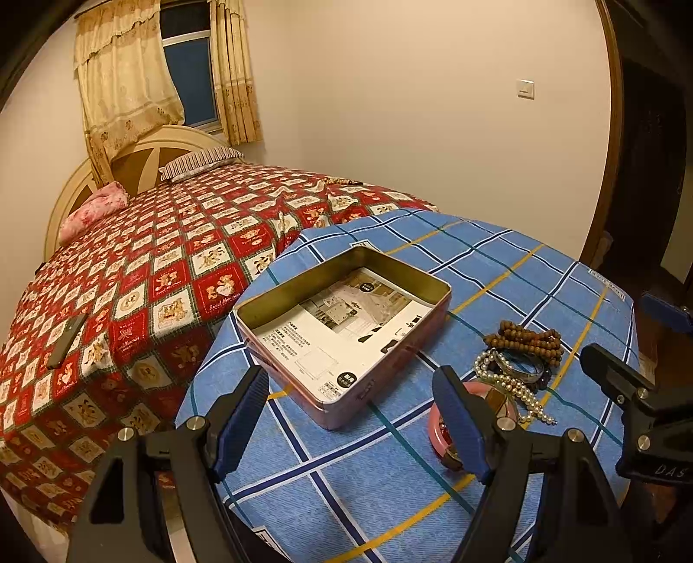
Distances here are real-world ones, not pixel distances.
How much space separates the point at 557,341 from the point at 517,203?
1189 mm

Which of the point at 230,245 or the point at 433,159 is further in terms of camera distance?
the point at 433,159

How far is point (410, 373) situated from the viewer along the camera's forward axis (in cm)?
25.1

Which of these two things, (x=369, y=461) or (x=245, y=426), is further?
(x=369, y=461)

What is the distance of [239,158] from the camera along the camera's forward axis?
164.7 centimetres

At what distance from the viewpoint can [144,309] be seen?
36.3cm

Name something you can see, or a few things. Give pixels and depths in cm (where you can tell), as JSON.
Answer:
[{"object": "open pink tin box", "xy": [347, 403], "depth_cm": 19.4}, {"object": "silver bangle", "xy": [520, 368]}, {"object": "blue plaid cloth", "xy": [390, 490], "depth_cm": 16.0}, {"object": "red patterned cover", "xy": [152, 269], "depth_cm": 45.1}, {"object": "pink bangle", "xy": [435, 429]}]

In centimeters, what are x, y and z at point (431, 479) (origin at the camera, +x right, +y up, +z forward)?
(6.4, -13.9, 16.4)

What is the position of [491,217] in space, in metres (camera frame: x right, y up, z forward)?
(0.766, 0.439, 1.244)

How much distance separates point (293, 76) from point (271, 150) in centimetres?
76.6

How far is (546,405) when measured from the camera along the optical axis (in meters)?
0.197

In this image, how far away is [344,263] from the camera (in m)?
0.357

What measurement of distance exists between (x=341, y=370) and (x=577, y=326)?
32.0 centimetres

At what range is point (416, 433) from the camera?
201mm

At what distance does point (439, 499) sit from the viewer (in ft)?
0.489

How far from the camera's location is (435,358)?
10.38 inches

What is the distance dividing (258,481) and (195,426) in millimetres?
142

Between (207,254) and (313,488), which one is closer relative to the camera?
(313,488)
